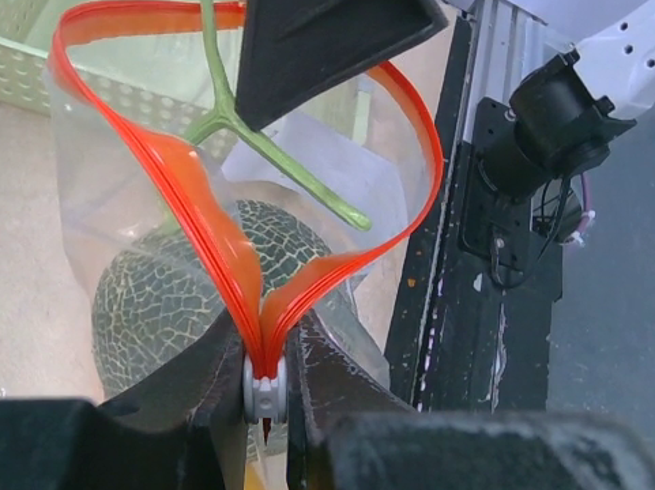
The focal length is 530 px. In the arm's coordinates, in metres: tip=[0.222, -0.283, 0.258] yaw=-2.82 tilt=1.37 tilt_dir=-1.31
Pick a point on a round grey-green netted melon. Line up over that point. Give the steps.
Round grey-green netted melon: at (158, 300)
Spot straight below the gripper: (181, 431)
Offset right in the image: about -0.030 m
Offset up in the image: about 0.018 m
Image right, in the arm's axes = (cos(yaw), sin(yaw)) = (cos(-2.82), sin(-2.82)) = (-0.949, -0.316)
Image up, in the arm's axes = (-sin(yaw), cos(yaw)) = (0.316, -0.949)
Move = offset right * image right + offset up * image up = -0.030 * (-0.949, -0.316) + 0.018 * (0.316, -0.949) = (0.034, -0.008) m
Target = tip + move = (0.222, -0.283) + (0.034, -0.008) = (0.256, -0.291) m
Distance to move = sqrt(0.034^2 + (-0.008)^2) = 0.035 m
Lined up before moving (within 0.02 m)? 0.035 >= 0.02, so no
